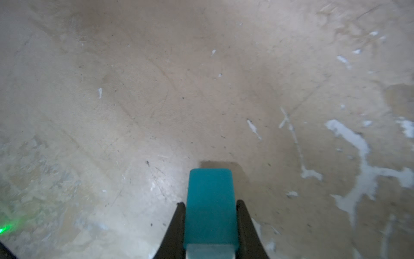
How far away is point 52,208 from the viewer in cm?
12.2

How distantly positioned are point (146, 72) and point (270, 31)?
11.1 cm

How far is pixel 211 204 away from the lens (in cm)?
8.4

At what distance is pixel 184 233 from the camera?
71 millimetres

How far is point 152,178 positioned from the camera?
118mm

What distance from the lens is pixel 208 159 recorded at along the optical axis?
0.117 metres

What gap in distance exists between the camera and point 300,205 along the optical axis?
110 mm

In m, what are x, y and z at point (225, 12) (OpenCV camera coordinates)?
(0.016, -0.095, 0.127)

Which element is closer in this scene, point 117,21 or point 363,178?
point 363,178

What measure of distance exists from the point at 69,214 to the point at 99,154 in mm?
51

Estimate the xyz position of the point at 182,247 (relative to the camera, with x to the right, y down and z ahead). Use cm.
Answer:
(-1.1, 4.9, 6.4)

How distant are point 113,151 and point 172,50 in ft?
0.311

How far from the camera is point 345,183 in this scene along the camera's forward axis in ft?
0.361

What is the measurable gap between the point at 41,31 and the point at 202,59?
0.154 meters

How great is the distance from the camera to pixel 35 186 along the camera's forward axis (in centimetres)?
12.4
